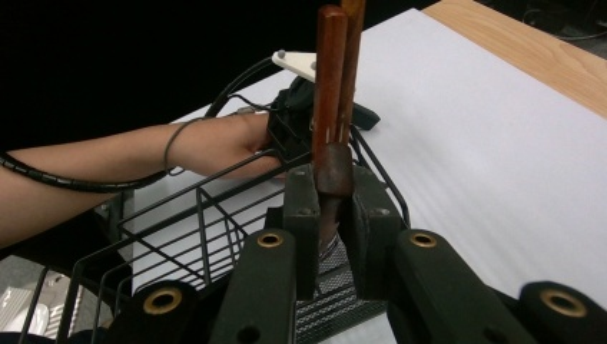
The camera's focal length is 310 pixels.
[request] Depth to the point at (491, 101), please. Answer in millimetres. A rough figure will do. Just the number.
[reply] 344
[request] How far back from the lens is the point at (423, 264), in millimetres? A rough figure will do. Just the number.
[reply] 62
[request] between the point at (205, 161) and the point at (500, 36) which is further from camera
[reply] point at (500, 36)
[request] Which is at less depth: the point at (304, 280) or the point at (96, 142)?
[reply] point at (304, 280)
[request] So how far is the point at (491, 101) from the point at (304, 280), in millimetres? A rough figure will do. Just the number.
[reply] 355
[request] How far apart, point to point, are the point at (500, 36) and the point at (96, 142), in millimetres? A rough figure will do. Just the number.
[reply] 511
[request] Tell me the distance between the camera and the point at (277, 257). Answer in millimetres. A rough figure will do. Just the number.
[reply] 65
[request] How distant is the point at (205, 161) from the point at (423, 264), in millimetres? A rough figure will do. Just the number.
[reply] 262
